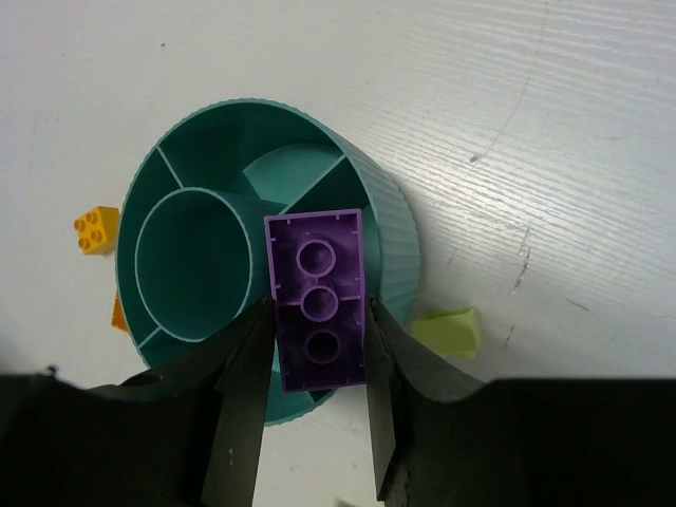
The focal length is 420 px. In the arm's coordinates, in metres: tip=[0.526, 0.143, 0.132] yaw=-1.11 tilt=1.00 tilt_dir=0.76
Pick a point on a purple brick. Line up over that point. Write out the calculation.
Purple brick: at (317, 301)
Spot straight below the gripper: (320, 305)
Gap right in the picture: about 0.001 m
Gap up in the picture: about 0.002 m
Picture right, in the arm's axes = (cos(yaw), sin(yaw)) = (cos(-1.11), sin(-1.11)) = (0.445, -0.896)
Picture up, in the arm's axes = (-sin(yaw), cos(yaw)) = (0.896, 0.445)
Move = gap right * picture right + gap up * picture up = 0.001 * (0.445, -0.896) + 0.002 * (0.896, 0.445) = (0.002, 0.000) m
Goal = tip + move = (0.526, 0.143) + (0.002, 0.000) = (0.528, 0.143) m
Length of the move = sqrt(0.002^2 + 0.000^2) = 0.002 m
Lined up before moving (within 0.02 m)? 0.002 < 0.02, so yes
